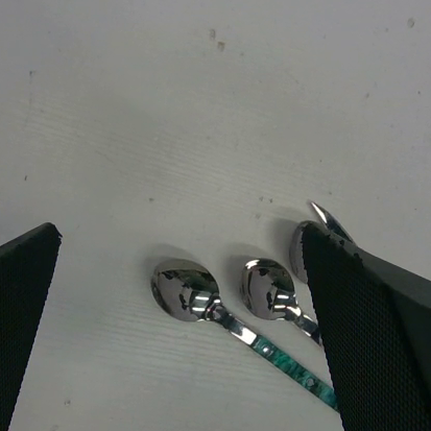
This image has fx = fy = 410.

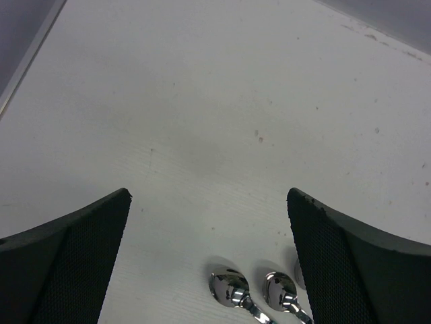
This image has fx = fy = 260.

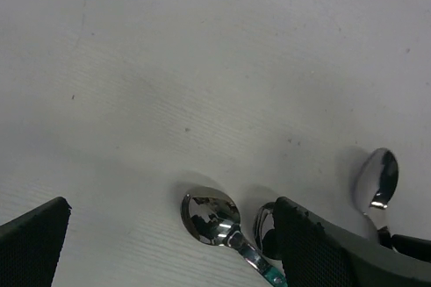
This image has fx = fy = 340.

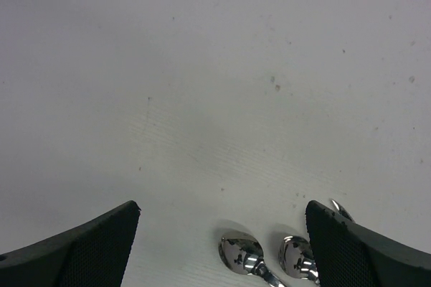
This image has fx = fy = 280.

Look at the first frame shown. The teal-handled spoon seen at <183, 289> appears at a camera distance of 278 millimeters.
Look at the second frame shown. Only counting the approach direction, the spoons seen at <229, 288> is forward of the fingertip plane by 10 millimeters.
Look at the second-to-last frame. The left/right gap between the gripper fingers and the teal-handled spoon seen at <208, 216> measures 25 millimeters to the right.
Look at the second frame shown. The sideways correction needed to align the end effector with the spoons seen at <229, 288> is 19 millimeters to the right.
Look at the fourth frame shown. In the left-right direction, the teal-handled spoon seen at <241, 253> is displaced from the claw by 16 millimeters to the right.
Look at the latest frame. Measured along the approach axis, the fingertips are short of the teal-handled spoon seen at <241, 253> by 47 millimeters.
